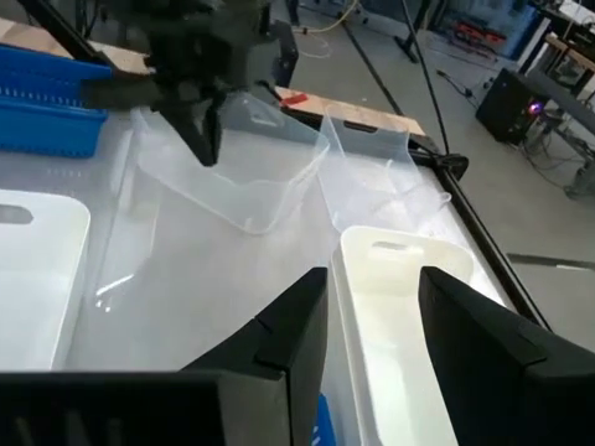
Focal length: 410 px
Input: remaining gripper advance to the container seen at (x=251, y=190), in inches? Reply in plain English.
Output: The axial distance from the jaws to the container seen at (x=251, y=190) is 15 in.
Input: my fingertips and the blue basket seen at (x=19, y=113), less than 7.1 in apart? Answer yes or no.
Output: no
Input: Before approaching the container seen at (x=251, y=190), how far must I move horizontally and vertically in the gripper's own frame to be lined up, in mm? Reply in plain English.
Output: To line the gripper up with the container seen at (x=251, y=190) in its own frame, it should move 129 mm left and 85 mm down.
